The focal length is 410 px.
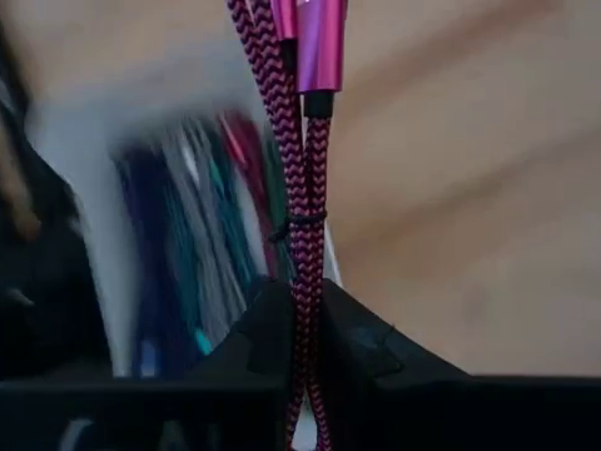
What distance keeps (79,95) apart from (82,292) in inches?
5.66

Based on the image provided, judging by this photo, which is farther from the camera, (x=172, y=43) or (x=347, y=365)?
(x=172, y=43)

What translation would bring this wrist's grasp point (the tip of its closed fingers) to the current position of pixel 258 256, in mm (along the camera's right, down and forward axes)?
(-29, 0, 153)

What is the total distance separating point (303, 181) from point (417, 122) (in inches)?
7.46

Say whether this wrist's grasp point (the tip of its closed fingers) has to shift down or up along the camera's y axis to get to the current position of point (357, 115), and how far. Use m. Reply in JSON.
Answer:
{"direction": "up", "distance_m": 0.089}

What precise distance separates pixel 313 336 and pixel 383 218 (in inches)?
6.95

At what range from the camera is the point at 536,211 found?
24.5 centimetres

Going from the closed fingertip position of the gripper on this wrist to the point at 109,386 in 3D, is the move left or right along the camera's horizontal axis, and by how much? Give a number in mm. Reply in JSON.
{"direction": "left", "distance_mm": 17}

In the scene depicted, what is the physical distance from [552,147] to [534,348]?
0.117 meters

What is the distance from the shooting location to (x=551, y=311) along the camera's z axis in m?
0.246

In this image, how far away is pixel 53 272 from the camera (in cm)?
27.6

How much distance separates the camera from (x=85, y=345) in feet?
0.847

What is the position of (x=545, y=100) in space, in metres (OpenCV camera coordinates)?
(0.139, -0.071, 0.242)

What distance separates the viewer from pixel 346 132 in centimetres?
25.9

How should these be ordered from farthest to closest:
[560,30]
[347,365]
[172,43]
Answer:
[172,43], [560,30], [347,365]

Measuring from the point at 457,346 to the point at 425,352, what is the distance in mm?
206

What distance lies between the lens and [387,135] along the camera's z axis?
10.06 inches

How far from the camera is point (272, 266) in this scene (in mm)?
260

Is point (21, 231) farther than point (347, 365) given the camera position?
Yes

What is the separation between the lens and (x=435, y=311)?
255 millimetres

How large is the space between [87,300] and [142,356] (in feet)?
0.201

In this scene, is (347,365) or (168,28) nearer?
(347,365)

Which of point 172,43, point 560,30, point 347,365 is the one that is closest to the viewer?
point 347,365

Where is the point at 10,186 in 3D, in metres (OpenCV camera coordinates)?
(-0.224, -0.031, 0.295)

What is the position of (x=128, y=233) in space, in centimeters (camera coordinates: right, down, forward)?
(-11.0, 0.5, 24.9)

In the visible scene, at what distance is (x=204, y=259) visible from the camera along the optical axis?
10.36 inches

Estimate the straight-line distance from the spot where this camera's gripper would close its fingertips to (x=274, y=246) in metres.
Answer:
0.151
